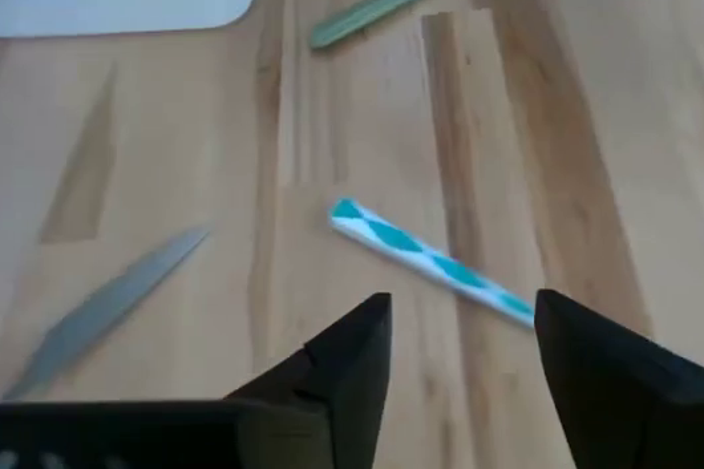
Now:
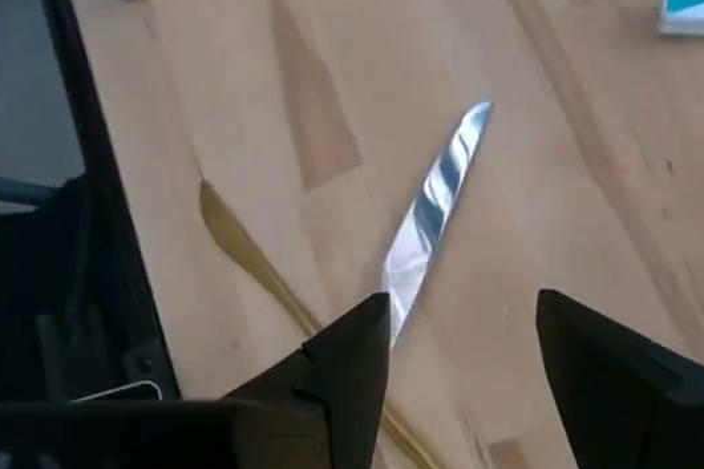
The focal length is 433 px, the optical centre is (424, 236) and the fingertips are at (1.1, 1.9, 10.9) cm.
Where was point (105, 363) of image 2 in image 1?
out of view
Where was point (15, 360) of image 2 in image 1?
out of view
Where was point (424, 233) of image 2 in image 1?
[100, 316]
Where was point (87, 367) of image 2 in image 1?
out of view
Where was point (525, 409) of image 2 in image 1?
out of view
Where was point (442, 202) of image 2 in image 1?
[131, 295]
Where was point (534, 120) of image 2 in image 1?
[230, 255]
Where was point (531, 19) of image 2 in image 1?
[264, 185]
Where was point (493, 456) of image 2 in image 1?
out of view
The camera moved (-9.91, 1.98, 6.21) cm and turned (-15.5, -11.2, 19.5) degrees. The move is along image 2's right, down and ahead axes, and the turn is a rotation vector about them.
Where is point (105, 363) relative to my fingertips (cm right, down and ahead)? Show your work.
In image 1: out of view, so can't triangulate
Estimated depth ≈ 21.2 cm
Right of the camera ≈ -15.9 cm
Down from the camera ≈ 6.3 cm
From the fingertips = (right, down, depth) − fingertips = (-15.9, 6.3, 21.2) − (1.1, 1.9, 10.9) = (-17.0, 4.4, 10.3) cm
Between the fingers? no
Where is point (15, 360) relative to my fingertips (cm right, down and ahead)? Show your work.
In image 1: out of view, so can't triangulate
Estimated depth ≈ 22.3 cm
Right of the camera ≈ -21.4 cm
Down from the camera ≈ 6.5 cm
From the fingertips = (right, down, depth) − fingertips = (-21.4, 6.5, 22.3) − (1.1, 1.9, 10.9) = (-22.5, 4.6, 11.4) cm
Between the fingers? no
